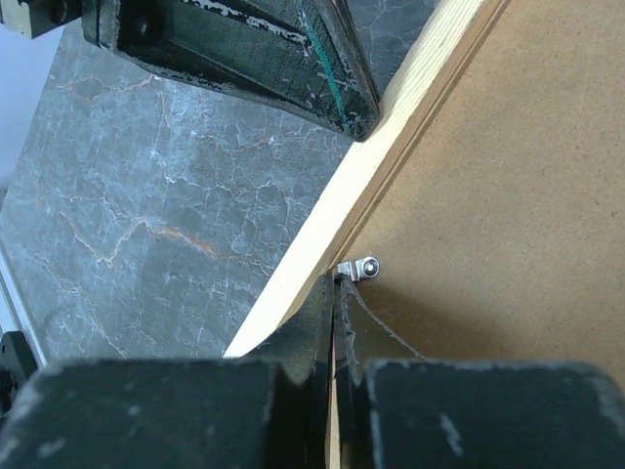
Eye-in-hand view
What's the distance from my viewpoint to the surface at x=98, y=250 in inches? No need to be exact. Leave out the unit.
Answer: 12
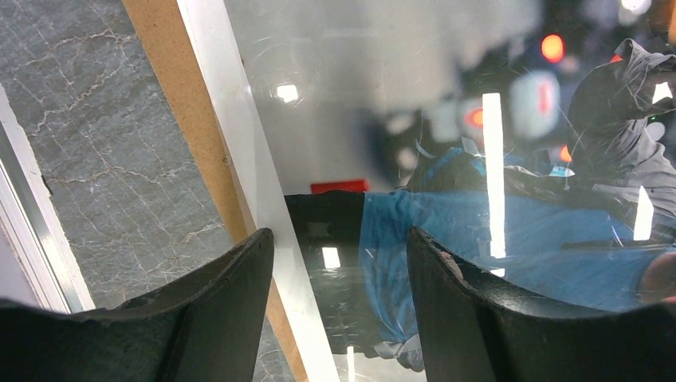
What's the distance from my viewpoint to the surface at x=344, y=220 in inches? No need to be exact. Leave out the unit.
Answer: 6
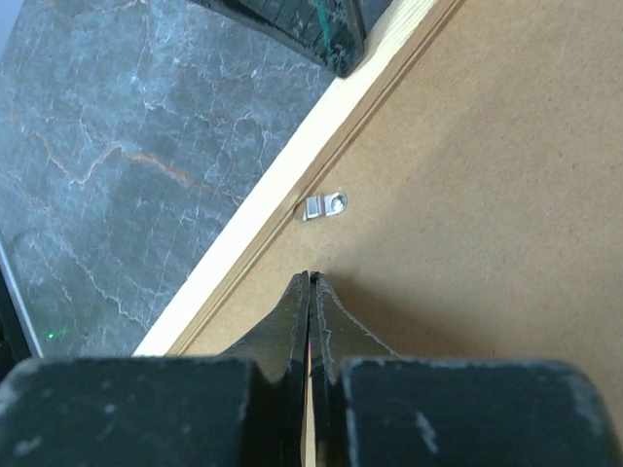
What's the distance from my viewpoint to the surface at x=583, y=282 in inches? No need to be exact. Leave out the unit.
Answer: 4
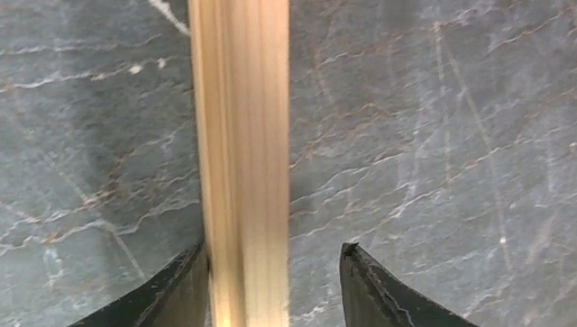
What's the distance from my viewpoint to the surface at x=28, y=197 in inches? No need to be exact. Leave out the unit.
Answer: 5
